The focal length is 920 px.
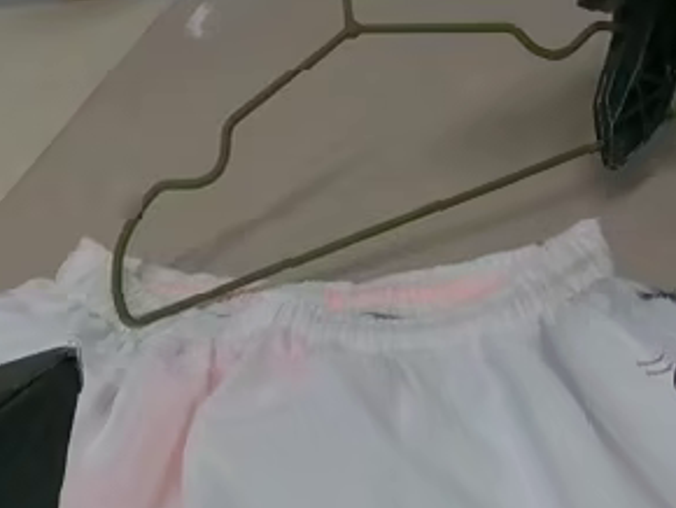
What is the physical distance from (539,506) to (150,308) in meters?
0.207

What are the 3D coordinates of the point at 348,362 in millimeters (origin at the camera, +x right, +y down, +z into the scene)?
(4, 42, 362)

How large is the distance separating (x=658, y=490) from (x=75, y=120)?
48.2cm

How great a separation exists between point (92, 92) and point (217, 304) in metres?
0.329

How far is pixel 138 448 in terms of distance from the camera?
0.339 metres

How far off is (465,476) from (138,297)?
0.193 meters

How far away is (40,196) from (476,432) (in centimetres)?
32.9

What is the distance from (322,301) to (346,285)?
0.045 feet

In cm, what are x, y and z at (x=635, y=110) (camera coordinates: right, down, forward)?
(13.6, -6.5, 44.1)

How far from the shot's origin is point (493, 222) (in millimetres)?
451

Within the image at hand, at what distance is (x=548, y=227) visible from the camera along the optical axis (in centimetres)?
44.2

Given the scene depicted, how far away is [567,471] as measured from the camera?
0.987ft

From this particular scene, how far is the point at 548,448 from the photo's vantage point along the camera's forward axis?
31.0 cm

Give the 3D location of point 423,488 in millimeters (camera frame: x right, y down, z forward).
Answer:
(28, 78, 305)

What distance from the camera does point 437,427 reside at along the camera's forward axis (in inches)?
12.84

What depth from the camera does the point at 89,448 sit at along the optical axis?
344mm

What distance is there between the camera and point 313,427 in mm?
336

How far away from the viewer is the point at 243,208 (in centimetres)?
49.4
